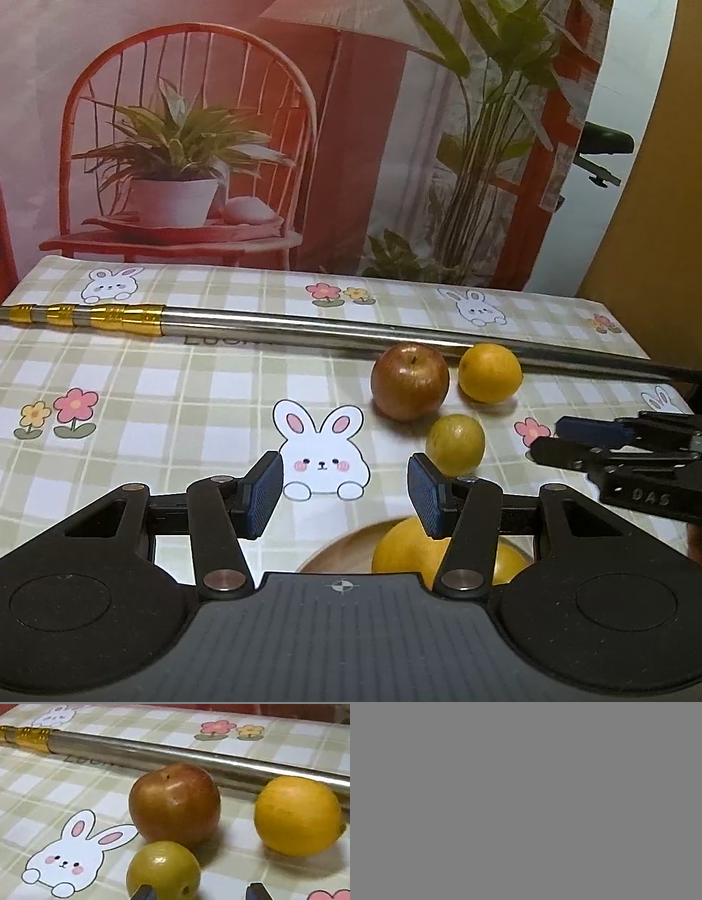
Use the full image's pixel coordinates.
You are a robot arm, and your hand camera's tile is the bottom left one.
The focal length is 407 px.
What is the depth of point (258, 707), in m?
0.688
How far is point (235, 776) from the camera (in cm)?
34.3
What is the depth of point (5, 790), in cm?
41.6
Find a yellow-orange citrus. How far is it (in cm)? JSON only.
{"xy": [298, 814], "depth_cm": 25.6}
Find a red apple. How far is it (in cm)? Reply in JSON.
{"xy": [174, 804], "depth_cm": 27.4}
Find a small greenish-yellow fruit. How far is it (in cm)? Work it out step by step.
Position in the image: (162, 872)
Opposite edges: (135, 855), (195, 899)
Apparent size = √((195 - 135)² + (899 - 855)²) = 74 px
True size ≈ 4.6 cm
Depth = focal length × true size / apparent size = 407 × 4.6 / 74 = 25.3 cm
